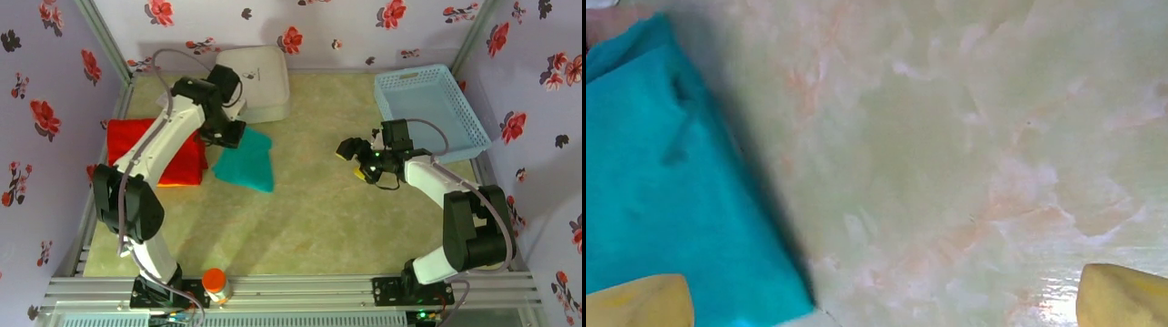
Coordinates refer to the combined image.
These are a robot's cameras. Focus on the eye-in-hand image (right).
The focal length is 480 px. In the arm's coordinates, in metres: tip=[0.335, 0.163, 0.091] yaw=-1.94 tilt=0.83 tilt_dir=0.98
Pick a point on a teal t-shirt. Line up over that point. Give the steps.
Teal t-shirt: pixel (592, 179)
Where the gripper would land: (1067, 175)
Offset right in the image ≈ -0.227 m
Offset up in the image ≈ -0.045 m
Image right, in the arm's axes = (cos(yaw), sin(yaw)) = (cos(-1.94), sin(-1.94)) = (-0.361, -0.933)
Image up, in the arm's axes = (-sin(yaw), cos(yaw)) = (0.933, -0.361)
Move = offset right × image right + offset up × image up = -0.227 × (-0.361, -0.933) + (-0.045) × (0.933, -0.361) = (0.040, 0.228) m
New position = tip + move = (0.335, 0.163) + (0.040, 0.228) = (0.375, 0.391) m
Length of the move = √(0.040² + 0.228²) = 0.231 m
Lined up before the move (within 0.02 m)? 0.231 ≥ 0.02, so no
